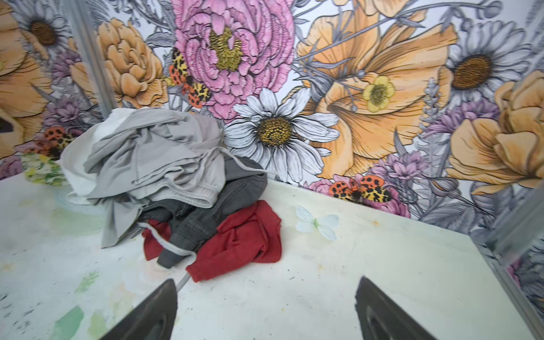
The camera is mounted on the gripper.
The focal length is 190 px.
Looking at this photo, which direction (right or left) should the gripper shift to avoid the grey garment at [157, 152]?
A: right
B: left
A
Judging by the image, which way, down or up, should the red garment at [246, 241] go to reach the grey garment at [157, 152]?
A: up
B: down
A
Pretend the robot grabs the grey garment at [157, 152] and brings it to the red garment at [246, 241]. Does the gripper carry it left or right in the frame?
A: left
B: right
B
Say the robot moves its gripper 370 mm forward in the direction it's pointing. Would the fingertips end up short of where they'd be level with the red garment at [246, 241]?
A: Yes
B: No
B
